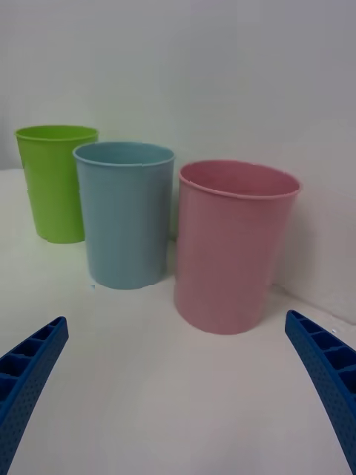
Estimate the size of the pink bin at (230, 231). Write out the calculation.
Actual size ~ 26.0 cm
Edges: (233, 333), (240, 162)
Size in pixels = sqrt((240 - 233)**2 + (333 - 162)**2) = 171 px
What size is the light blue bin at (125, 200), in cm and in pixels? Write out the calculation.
Actual size ~ 25.9 cm
Edges: (123, 142), (123, 289)
Size in pixels = 289 - 142 = 147 px
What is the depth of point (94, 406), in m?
0.330
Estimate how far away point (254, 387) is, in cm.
36.3
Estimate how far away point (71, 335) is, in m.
0.419
